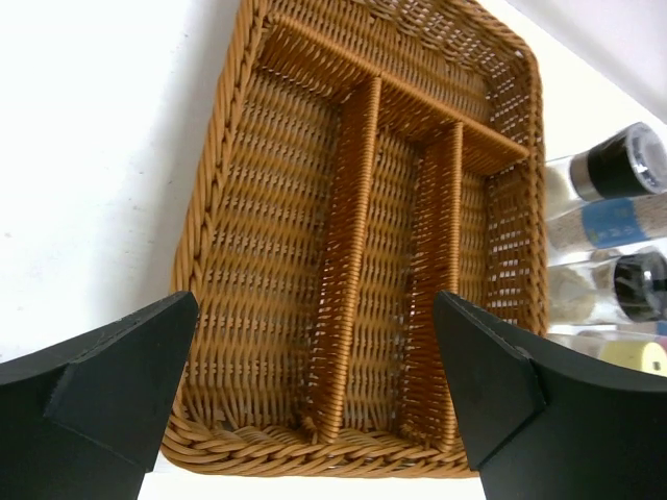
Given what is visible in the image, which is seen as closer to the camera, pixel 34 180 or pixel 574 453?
pixel 574 453

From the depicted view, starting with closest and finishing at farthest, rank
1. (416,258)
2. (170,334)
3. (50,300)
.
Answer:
1. (170,334)
2. (50,300)
3. (416,258)

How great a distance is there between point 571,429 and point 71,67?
0.31 metres

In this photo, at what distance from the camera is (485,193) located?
0.41m

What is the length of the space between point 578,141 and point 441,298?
52.2 centimetres

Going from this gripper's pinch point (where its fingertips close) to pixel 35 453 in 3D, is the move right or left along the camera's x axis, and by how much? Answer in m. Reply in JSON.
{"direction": "left", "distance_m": 0.045}

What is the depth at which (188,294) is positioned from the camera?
0.475 ft

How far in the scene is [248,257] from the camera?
0.28 m

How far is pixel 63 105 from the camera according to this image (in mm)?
250

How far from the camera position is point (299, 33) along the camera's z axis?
0.891 ft

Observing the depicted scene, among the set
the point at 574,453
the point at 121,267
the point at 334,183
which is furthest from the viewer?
the point at 334,183

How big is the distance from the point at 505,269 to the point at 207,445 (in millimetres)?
291

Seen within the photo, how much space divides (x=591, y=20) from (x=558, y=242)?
336 millimetres

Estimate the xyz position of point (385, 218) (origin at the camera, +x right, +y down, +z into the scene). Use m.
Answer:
(0.050, -0.032, 0.344)

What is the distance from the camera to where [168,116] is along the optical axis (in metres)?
0.28

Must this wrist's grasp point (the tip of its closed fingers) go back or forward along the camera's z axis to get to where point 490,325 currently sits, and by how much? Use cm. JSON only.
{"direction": "back", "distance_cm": 4.4}

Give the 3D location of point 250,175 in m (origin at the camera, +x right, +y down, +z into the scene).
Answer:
(-0.054, -0.058, 0.292)

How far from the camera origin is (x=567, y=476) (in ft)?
0.23

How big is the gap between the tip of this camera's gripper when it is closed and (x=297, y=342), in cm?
14.6

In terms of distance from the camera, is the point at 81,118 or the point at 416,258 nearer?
the point at 81,118

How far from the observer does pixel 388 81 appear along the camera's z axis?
0.30m

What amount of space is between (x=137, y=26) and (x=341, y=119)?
0.527 ft

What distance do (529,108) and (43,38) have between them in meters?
0.40

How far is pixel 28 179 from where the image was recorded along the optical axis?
0.23m

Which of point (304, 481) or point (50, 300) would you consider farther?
point (304, 481)

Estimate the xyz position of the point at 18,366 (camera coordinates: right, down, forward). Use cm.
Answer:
(-6.1, 2.2, 8.0)

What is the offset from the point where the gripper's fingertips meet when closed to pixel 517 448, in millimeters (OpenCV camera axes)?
(45, 24, -65)
